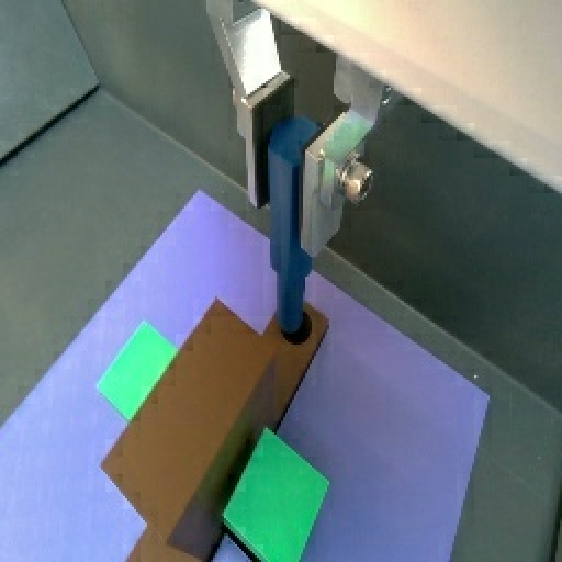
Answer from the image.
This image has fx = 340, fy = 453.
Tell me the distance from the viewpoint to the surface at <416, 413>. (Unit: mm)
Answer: Approximately 199 millimetres.
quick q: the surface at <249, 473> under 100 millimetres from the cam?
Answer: no
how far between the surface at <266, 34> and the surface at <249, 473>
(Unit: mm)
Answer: My estimate is 124 millimetres.
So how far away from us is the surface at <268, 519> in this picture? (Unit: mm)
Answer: Looks like 127 millimetres.
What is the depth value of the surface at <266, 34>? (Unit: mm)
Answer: 123 millimetres.
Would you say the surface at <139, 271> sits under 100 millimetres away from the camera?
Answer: no
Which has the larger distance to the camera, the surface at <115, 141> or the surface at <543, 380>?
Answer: The surface at <115, 141>, I'd say.
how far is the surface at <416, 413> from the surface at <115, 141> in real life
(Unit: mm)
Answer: 362 millimetres or so.
